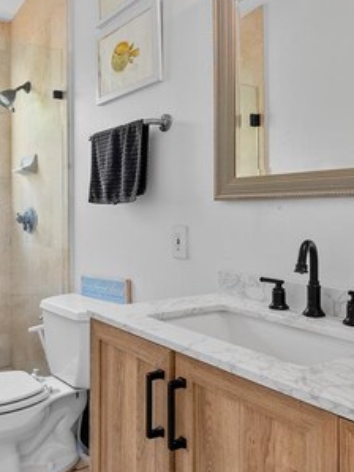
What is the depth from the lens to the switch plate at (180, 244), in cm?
168.0
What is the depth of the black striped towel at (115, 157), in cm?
189.9
